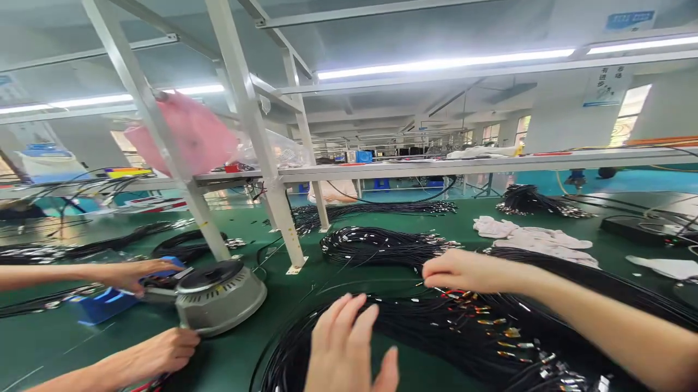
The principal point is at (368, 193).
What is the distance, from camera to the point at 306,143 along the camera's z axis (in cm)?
70.5

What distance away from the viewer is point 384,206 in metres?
1.10

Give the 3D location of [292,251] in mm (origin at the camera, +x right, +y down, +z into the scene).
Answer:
(-250, 254, 564)

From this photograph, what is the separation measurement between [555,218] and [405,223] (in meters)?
0.76

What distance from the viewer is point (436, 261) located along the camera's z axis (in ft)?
0.80

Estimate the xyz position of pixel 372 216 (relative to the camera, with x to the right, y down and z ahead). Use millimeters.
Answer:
(25, 178, 984)

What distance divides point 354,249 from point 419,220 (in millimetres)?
465

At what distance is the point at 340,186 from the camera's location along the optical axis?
147.9cm

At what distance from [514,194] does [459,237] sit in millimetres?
676

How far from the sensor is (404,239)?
685 millimetres

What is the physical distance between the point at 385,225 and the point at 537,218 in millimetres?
770

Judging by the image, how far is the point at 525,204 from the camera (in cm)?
96.5

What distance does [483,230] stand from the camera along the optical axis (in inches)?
28.84

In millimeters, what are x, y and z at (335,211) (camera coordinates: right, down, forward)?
(-206, 148, 1078)

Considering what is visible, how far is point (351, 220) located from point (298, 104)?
2.446ft

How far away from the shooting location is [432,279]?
0.23m

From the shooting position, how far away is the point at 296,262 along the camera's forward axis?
583 mm
